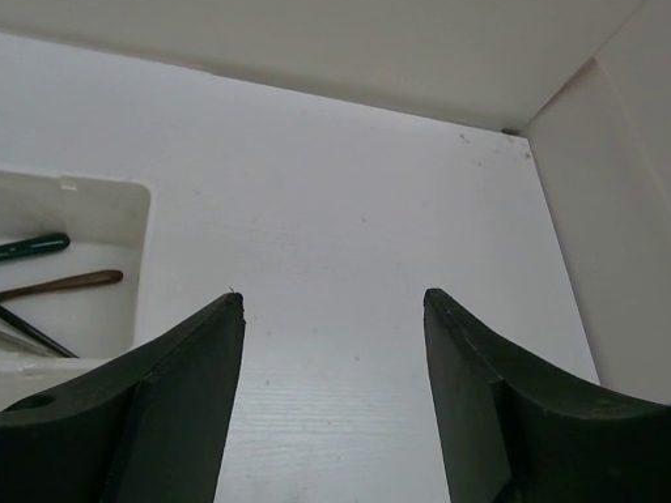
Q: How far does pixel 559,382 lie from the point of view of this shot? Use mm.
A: 79 mm
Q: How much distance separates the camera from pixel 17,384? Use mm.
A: 321 mm
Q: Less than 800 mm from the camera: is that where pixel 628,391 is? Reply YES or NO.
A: YES
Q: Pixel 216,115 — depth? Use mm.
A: 558 mm
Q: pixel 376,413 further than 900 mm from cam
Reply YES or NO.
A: NO
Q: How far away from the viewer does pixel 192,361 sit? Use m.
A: 0.103 m
